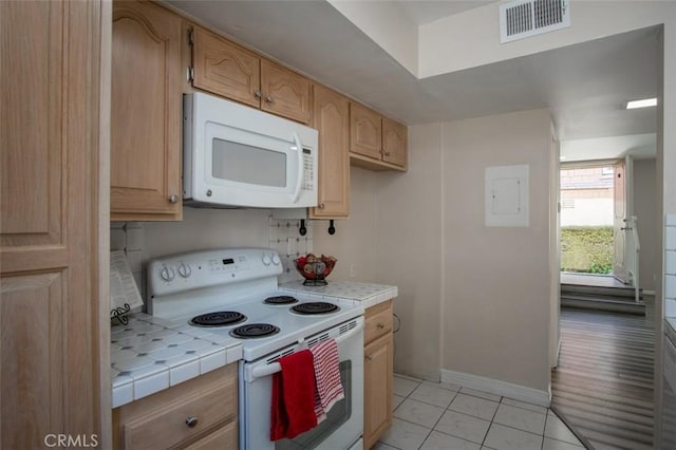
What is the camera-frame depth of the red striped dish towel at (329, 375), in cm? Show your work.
Edges: (318, 342), (326, 418)
Physical size across the view ≈ 30.5 cm
Size in pixels = √((326 - 318)² + (418 - 342)²) = 76 px
Focal length ≈ 370 px
Depth = focal length × physical size / size in pixels = 370 × 30.5 / 76 = 148.5 cm
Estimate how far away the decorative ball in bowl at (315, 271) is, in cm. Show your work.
Edges: (294, 261), (336, 260)
Physical size across the view ≈ 26.2 cm
Size in pixels = √((336 - 294)² + (261 - 260)²) = 42 px
Depth = focal length × physical size / size in pixels = 370 × 26.2 / 42 = 230.8 cm
